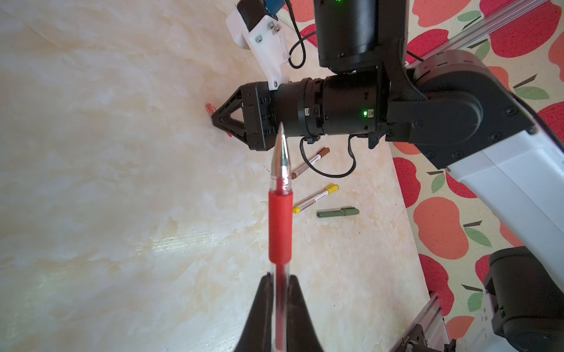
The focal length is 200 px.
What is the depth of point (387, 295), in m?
0.462
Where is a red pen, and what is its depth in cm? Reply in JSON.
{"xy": [280, 196], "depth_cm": 7.9}
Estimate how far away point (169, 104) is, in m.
0.250
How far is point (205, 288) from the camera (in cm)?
22.2
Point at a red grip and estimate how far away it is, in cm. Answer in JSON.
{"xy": [280, 214], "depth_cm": 8.0}
